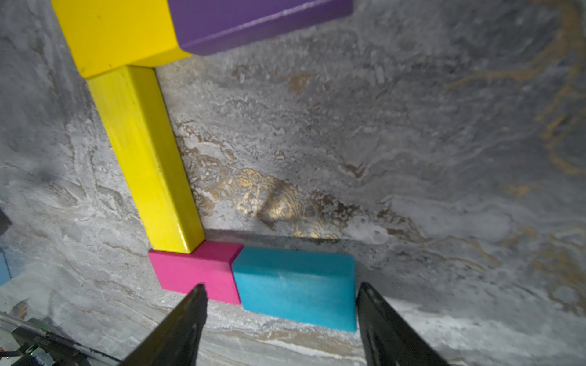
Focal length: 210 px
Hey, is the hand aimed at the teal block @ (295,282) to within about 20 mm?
yes
